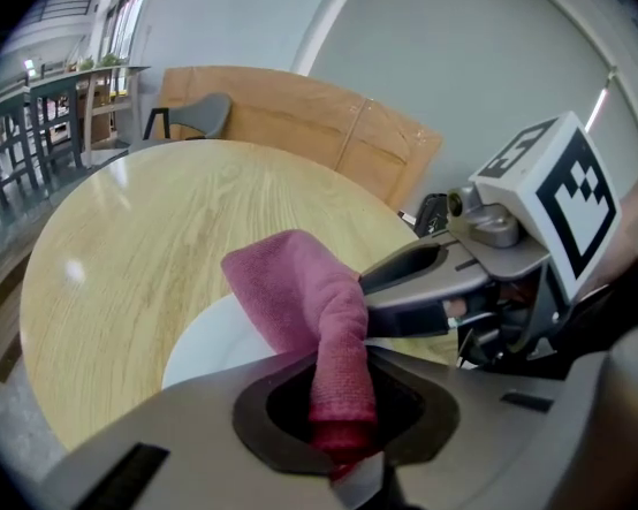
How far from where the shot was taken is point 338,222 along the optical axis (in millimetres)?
262

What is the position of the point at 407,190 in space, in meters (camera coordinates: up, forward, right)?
(0.344, 0.810, 0.457)

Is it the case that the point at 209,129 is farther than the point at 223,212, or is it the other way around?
the point at 209,129

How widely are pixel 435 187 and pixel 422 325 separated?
120.4 centimetres

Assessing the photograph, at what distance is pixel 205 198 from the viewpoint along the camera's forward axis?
198 millimetres

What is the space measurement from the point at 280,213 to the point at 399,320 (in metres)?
0.194

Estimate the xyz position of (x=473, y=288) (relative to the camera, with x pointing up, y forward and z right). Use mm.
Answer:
(-16, 64, 75)

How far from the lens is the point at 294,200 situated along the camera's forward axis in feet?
0.867

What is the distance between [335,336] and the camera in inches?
3.57

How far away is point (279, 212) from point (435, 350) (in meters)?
0.255

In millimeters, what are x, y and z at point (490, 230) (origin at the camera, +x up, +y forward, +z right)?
(14, 67, 90)

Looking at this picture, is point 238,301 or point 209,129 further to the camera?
point 209,129

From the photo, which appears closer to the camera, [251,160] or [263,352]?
[263,352]

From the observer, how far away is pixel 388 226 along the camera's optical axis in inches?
12.86

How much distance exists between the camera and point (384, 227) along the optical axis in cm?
31.4

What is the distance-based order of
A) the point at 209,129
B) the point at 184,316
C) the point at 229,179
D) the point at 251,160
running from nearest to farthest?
the point at 184,316, the point at 229,179, the point at 251,160, the point at 209,129

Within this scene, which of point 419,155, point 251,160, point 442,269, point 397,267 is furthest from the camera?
point 419,155

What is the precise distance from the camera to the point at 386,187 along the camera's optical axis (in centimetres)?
83.9

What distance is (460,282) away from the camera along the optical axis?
6.9cm

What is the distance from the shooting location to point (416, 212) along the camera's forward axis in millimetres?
1073

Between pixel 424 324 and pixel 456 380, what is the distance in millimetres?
37

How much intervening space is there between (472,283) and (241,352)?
0.138 metres

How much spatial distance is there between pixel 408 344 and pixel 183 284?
206 millimetres
